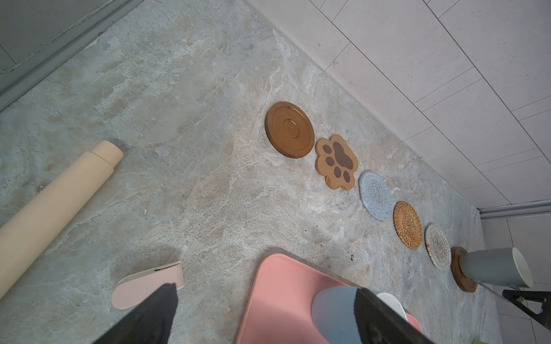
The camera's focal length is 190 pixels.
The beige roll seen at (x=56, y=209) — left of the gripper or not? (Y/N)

Y

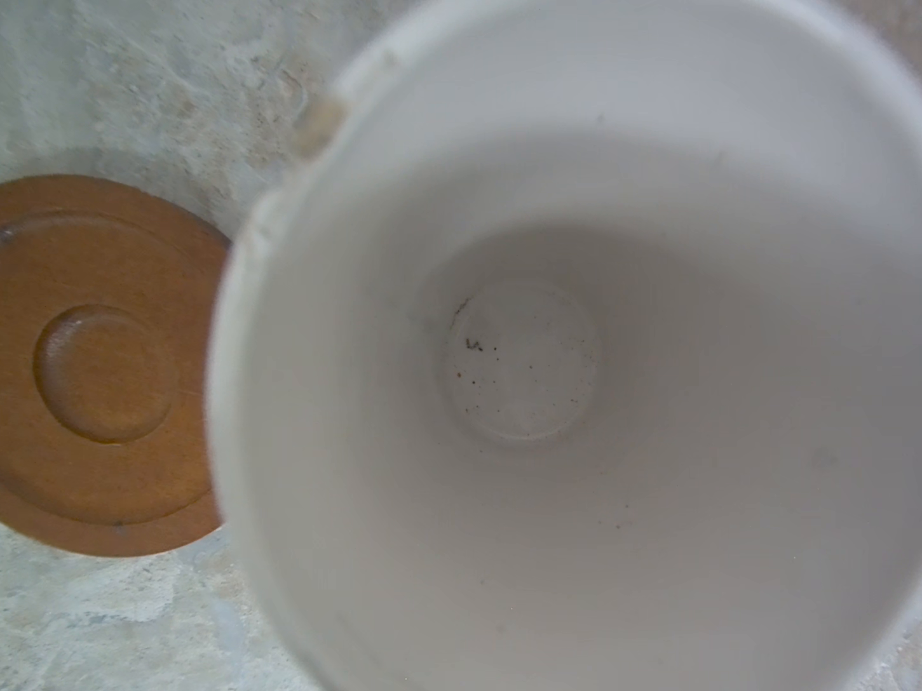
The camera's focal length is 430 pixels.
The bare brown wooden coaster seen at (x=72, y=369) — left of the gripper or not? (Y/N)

Y

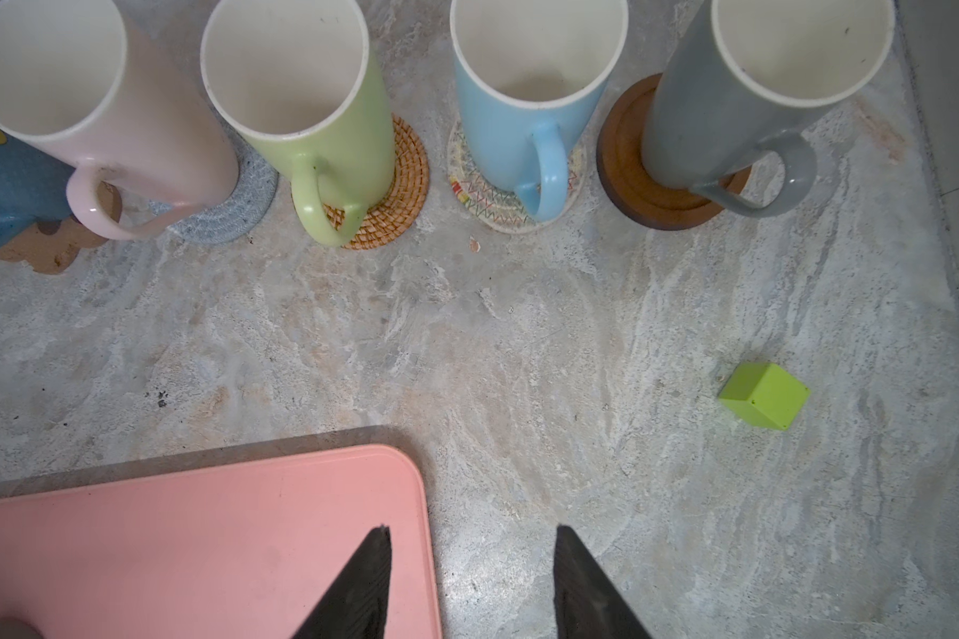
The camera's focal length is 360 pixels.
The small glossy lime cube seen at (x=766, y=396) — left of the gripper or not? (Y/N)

N

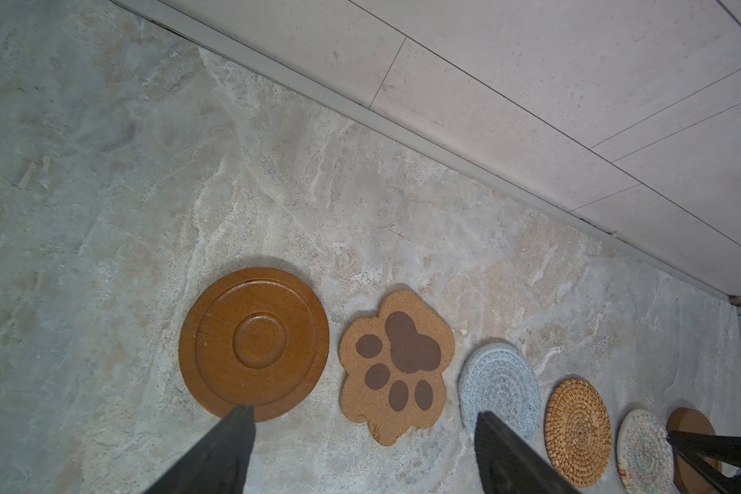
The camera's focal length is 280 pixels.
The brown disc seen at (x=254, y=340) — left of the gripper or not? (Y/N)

Y

